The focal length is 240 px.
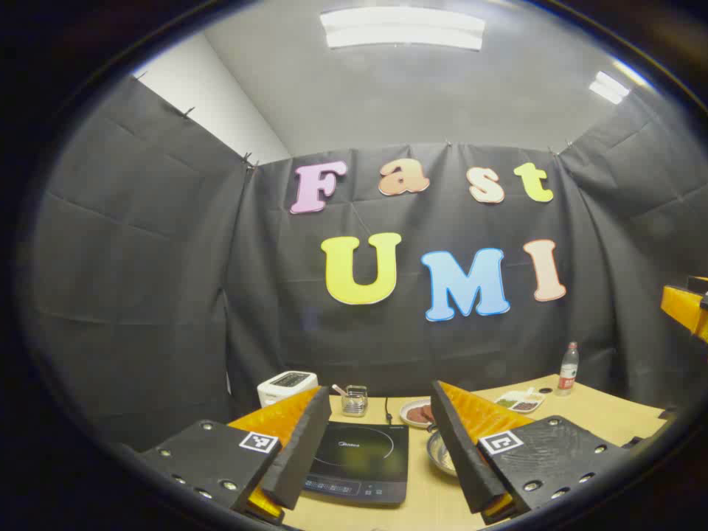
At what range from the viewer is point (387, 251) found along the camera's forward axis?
100.1cm

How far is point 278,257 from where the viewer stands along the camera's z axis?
43.28 inches

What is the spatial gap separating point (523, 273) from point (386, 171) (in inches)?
34.21

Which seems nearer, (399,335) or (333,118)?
(399,335)

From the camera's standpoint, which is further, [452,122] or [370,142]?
[370,142]

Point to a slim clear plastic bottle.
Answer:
(567, 369)

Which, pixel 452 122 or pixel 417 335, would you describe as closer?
pixel 417 335

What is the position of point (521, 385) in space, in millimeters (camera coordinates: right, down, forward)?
(685, 578, 683)

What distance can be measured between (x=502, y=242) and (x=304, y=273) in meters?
0.916

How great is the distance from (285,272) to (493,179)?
1.161 m

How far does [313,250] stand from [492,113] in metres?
2.314

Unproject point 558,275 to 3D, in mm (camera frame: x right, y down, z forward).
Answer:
(950, 47, 797)

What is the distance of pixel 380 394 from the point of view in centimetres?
86.2

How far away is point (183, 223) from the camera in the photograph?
867 millimetres

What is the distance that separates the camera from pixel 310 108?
1.825m

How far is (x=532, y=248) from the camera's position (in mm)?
860

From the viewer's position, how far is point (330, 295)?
1.001 meters

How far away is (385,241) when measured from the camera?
1.015m
